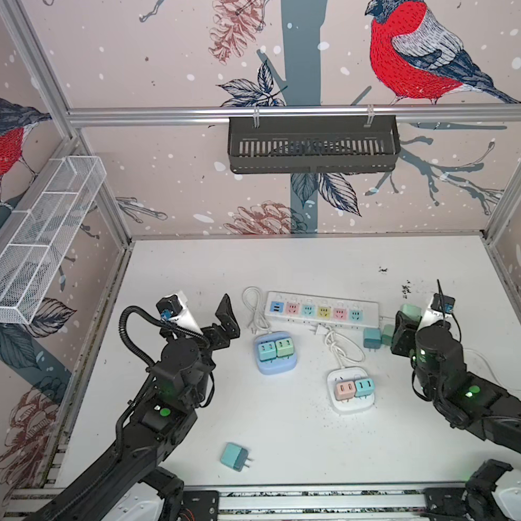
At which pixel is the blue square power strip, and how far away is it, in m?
(285, 365), 0.931 m
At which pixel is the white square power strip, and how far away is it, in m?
(350, 388), 0.832 m
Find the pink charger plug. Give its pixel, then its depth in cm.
(344, 391), 83.0 cm
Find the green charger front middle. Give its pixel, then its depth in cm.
(282, 347), 90.3 cm
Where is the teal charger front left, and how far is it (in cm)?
(267, 350), 89.3 cm
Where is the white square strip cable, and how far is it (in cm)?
(344, 349), 96.7 cm
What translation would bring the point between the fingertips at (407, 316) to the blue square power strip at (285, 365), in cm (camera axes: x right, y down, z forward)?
-26.3, 13.3, 10.5
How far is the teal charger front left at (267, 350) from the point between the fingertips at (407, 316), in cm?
32.4
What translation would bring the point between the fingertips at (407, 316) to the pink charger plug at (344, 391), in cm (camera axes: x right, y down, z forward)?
-13.3, 16.3, 0.5
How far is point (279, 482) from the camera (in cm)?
78.9
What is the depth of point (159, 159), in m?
1.069
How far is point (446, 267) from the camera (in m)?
1.161
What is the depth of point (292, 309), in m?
1.025
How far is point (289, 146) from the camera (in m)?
1.075
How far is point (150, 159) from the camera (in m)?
1.070
